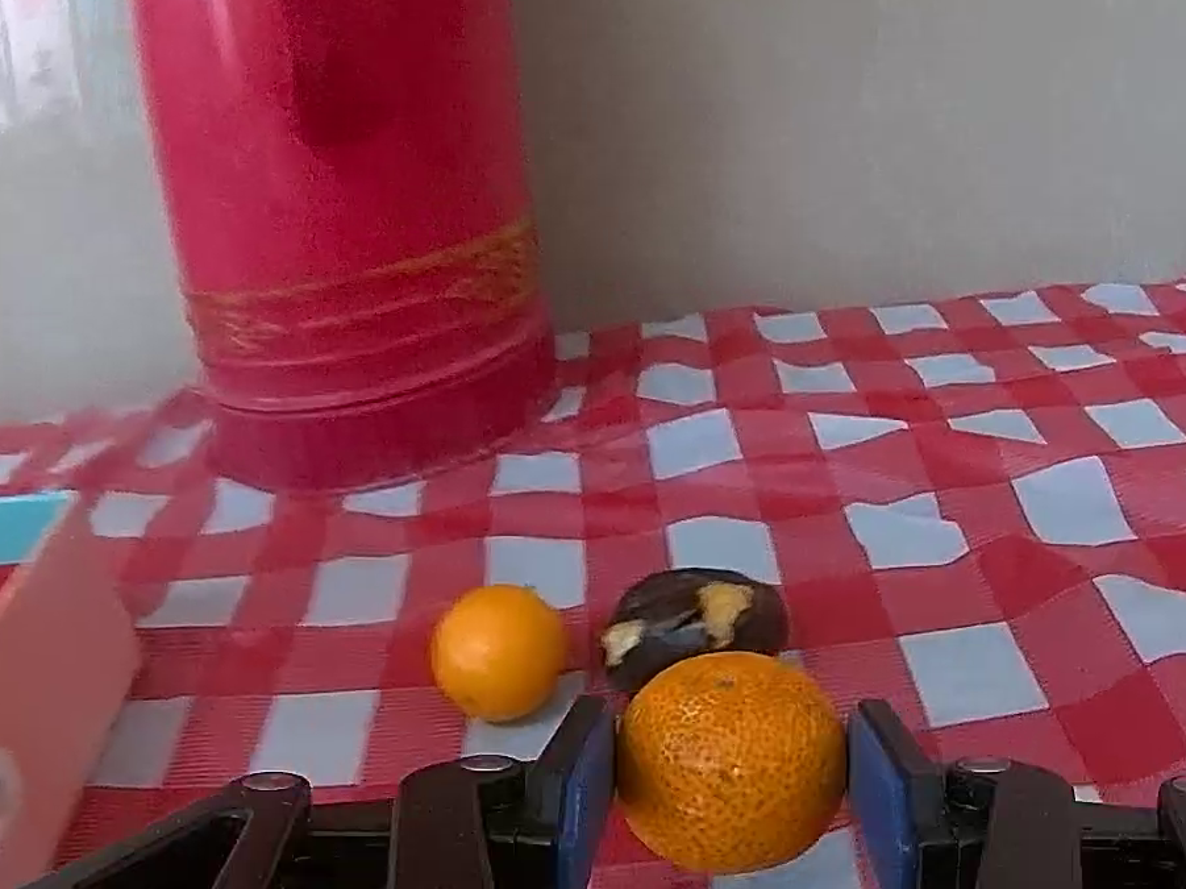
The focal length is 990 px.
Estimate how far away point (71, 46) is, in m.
0.379
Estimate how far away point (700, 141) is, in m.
0.452
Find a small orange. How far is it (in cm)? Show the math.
Pixel: (499, 649)
Edges: (429, 647), (568, 661)
Size in the image = sqrt((568 - 429)**2 + (661 - 647)**2) = 140 px
Physical size ~ 3.4 cm
Distance = focal length * physical size / size in the image = 990 * 3.4 / 140 = 24.0 cm
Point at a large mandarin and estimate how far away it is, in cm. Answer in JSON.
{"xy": [732, 761], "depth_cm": 12.7}
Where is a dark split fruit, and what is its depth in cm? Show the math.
Pixel: (696, 617)
Edges: (599, 647), (781, 596)
Size in the image = sqrt((781 - 599)**2 + (647 - 596)**2) = 189 px
Physical size ~ 4.4 cm
Distance = focal length * physical size / size in the image = 990 * 4.4 / 189 = 23.0 cm
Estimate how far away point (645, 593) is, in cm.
23.2
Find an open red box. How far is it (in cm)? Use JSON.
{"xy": [12, 669], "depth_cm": 18.2}
